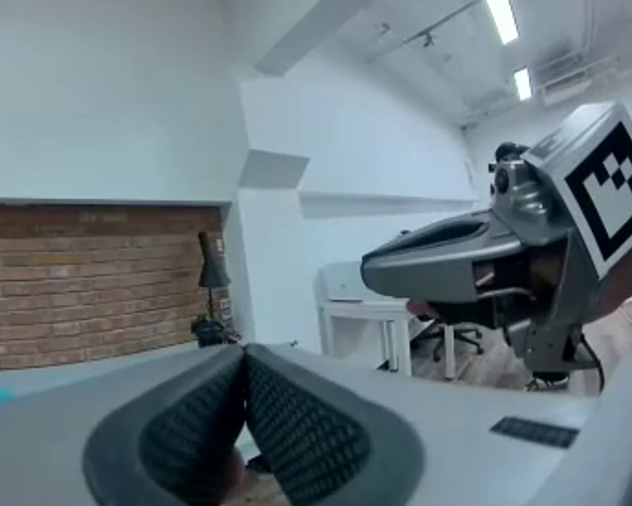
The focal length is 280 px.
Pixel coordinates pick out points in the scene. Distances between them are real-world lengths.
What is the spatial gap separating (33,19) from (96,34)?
1.094 ft

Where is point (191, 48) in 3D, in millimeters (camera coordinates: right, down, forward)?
(-661, -1168, 1205)

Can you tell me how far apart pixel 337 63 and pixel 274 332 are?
2422mm

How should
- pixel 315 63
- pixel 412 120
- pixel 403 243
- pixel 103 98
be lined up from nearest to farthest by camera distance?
pixel 403 243, pixel 103 98, pixel 315 63, pixel 412 120

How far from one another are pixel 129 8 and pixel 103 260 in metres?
1.40

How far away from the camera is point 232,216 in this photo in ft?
4.42

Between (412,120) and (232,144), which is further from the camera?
(412,120)

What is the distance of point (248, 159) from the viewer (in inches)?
47.95

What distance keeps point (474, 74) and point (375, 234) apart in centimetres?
339.2

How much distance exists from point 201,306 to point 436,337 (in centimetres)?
221.3

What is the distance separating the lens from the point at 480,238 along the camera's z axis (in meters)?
0.17

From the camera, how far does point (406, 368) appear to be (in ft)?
5.11

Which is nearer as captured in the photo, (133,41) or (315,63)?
(133,41)

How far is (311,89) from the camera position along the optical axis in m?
1.95

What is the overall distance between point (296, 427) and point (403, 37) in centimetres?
349.8

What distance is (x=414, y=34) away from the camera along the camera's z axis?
97.41 inches

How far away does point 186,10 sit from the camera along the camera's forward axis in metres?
1.19

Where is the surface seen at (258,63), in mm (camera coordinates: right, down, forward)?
(-272, -1027, 1268)

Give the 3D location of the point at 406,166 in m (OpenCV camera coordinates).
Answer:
(1.010, -0.900, 2.954)

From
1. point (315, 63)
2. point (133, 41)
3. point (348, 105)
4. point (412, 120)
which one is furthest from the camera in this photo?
point (412, 120)

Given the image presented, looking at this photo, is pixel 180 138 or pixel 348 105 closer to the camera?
pixel 180 138

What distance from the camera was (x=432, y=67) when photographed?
3.29 meters

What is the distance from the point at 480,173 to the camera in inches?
208.20
